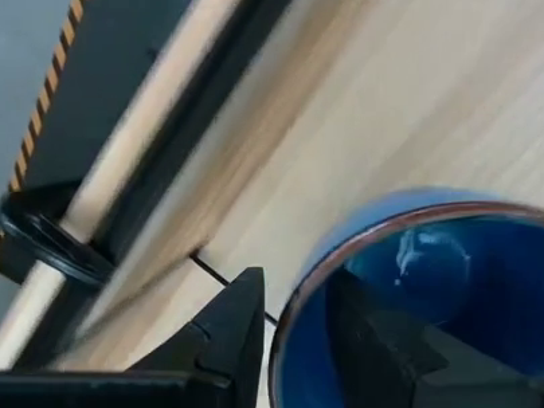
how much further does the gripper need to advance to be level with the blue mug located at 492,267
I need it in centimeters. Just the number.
2.9
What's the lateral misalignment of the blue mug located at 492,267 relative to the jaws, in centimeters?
right by 6.4
